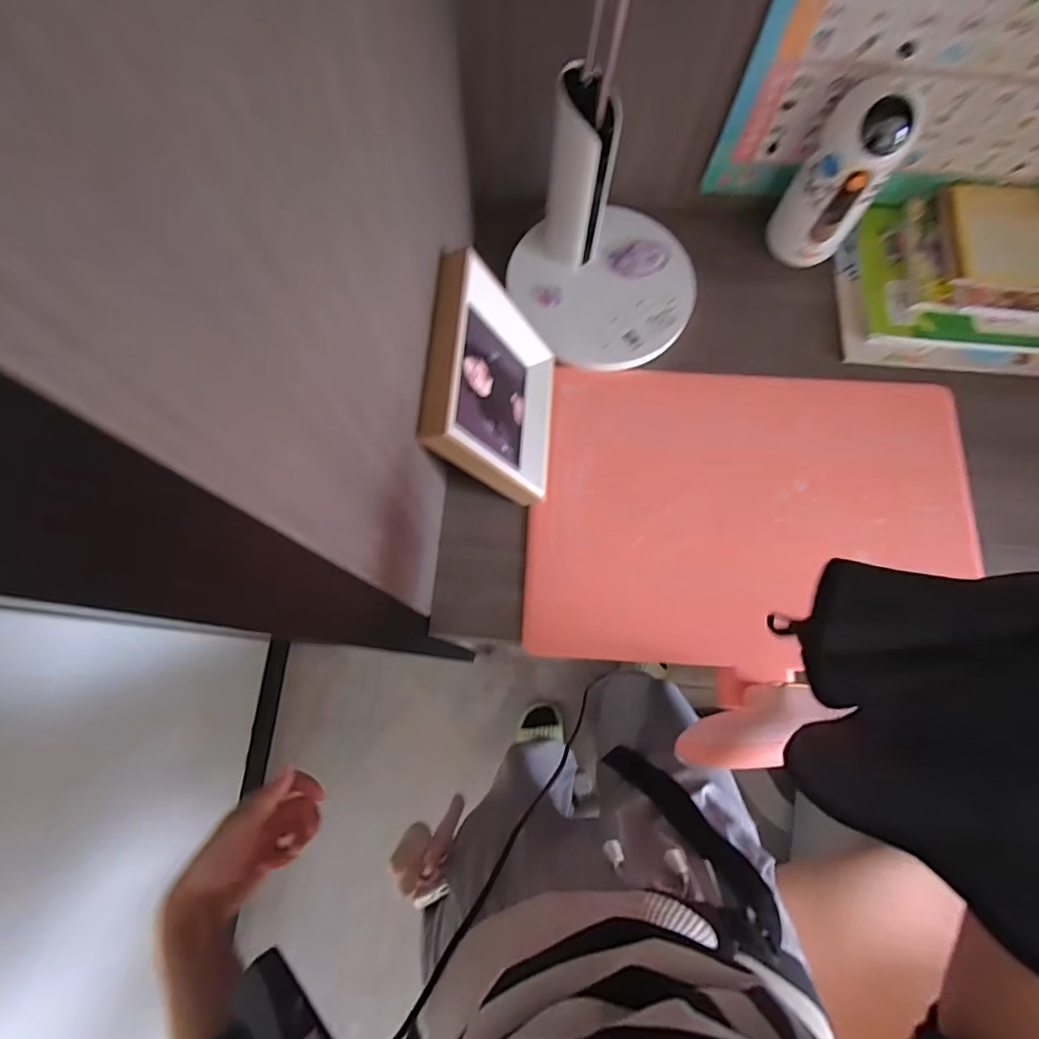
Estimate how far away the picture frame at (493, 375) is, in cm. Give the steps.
Edge pixels: (478, 255), (461, 471)
Actual span ≈ 20.6 cm
Apparent span = √((478 − 461)² + (471 − 255)²) = 217 px
Focal length ≈ 530 px
Distance = focal length × actual span / apparent span = 530 × 20.6 / 217 = 50.3 cm
